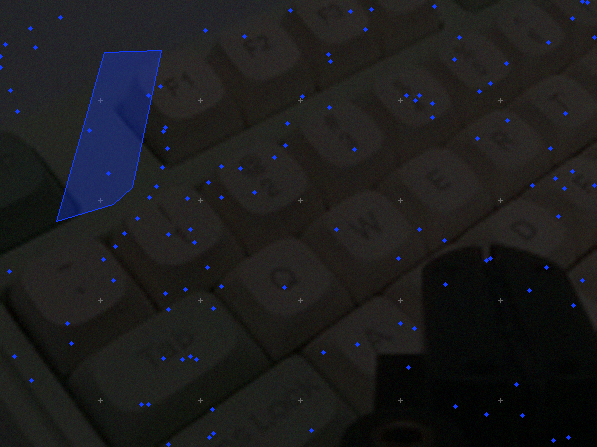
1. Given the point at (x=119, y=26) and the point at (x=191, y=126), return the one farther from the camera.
point at (x=119, y=26)
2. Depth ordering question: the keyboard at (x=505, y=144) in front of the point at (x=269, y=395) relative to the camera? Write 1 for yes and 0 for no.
0
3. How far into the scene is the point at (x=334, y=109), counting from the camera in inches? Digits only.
6.2
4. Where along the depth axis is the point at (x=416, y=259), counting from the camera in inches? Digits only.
5.7
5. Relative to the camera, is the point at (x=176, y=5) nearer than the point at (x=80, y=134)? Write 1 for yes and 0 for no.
0
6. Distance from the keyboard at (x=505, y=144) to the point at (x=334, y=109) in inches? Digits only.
1.4
